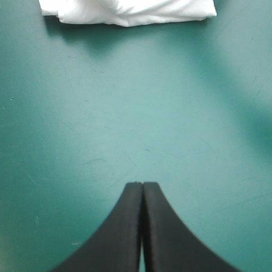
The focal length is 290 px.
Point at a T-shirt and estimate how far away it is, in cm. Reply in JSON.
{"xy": [127, 12], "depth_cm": 38.5}
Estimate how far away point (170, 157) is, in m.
0.368
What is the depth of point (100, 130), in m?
0.363
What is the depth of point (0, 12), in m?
0.381
